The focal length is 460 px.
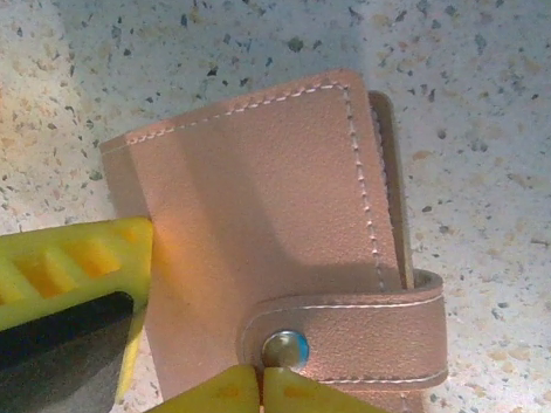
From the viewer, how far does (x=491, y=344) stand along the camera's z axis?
11.7 cm

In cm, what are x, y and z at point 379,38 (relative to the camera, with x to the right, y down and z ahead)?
(2.4, -4.0, 11.0)

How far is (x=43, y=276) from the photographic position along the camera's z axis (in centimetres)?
8.2

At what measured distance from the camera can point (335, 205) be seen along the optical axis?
9.3 centimetres

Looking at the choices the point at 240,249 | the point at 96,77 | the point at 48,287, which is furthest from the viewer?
the point at 96,77

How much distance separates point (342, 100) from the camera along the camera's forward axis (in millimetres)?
90

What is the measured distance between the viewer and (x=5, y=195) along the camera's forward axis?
14.8 cm

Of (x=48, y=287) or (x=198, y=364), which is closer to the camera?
(x=48, y=287)

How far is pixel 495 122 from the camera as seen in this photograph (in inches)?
4.22

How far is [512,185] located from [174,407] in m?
0.089

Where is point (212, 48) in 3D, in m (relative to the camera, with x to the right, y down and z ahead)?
(-0.017, -0.041, 0.121)

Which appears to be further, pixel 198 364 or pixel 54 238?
pixel 198 364

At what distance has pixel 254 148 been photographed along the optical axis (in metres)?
0.096

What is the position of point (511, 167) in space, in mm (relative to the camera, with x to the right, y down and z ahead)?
(55, -9, 108)

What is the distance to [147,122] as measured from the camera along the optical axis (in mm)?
130

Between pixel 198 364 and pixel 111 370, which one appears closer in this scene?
pixel 111 370

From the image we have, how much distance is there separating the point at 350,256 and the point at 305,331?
18 mm

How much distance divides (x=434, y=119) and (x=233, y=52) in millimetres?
53

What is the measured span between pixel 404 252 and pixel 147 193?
6.2 cm

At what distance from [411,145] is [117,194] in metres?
0.075

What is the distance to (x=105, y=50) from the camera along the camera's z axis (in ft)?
0.422

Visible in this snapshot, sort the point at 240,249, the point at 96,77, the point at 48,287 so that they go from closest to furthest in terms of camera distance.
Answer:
the point at 48,287 → the point at 240,249 → the point at 96,77

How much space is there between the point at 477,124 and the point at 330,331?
0.193 ft
